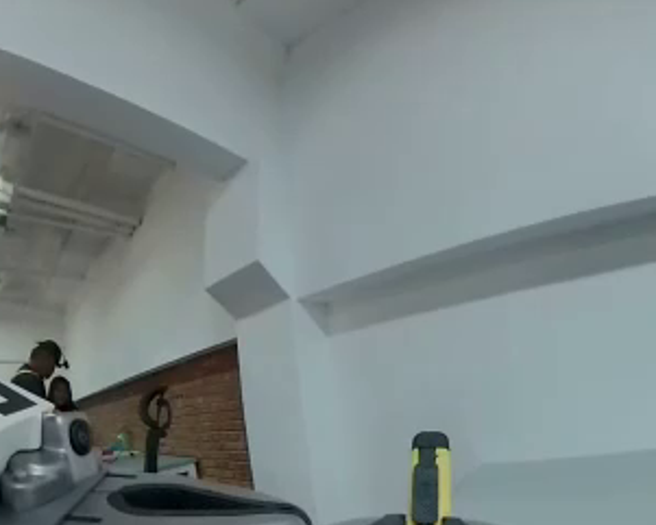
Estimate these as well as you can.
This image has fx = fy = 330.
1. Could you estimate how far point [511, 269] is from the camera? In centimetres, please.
I'd say 99.3 centimetres.
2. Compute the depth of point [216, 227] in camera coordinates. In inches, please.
Depth: 63.9 inches.
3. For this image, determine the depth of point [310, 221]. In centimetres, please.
Estimated at 146.1 centimetres.
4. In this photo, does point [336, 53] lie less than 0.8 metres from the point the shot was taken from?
No.
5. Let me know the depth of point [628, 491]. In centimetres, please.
About 37.8 centimetres.
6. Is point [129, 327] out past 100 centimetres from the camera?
Yes.
